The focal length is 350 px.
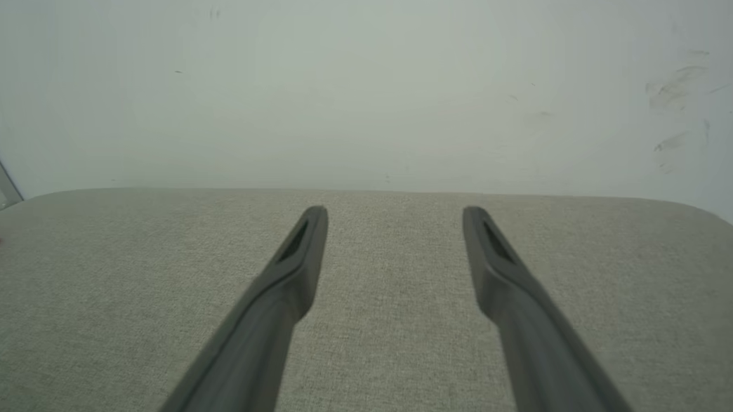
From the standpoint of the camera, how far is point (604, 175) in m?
0.566

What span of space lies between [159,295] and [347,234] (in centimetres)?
18.8

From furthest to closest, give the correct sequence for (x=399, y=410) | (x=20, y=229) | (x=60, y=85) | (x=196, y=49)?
(x=60, y=85), (x=196, y=49), (x=20, y=229), (x=399, y=410)

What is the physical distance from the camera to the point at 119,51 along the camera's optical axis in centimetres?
64.2

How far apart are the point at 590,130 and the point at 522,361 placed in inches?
23.73

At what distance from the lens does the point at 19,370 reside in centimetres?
27.6

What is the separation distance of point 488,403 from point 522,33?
500mm

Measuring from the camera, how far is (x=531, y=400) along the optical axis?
0.060m

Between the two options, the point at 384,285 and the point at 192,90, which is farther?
the point at 192,90

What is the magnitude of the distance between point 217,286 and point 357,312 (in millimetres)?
142

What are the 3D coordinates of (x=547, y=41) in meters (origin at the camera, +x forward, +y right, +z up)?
(0.487, 0.273, 0.250)

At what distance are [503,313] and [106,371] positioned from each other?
31.5 cm

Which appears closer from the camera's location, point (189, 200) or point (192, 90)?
point (189, 200)

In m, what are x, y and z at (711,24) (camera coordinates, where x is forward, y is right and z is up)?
(0.426, 0.494, 0.260)

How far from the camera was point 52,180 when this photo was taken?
2.786 ft

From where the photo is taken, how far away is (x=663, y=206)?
41.5 centimetres

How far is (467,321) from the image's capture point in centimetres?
27.2

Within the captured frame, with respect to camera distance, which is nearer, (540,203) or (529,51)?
(540,203)

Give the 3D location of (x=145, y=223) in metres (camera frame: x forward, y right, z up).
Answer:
(0.458, -0.285, -0.022)

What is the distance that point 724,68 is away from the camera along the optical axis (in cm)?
44.7

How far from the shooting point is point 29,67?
700 millimetres

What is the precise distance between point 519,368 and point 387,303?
23.5cm

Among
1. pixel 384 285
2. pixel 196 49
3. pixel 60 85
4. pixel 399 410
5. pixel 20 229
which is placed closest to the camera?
pixel 399 410
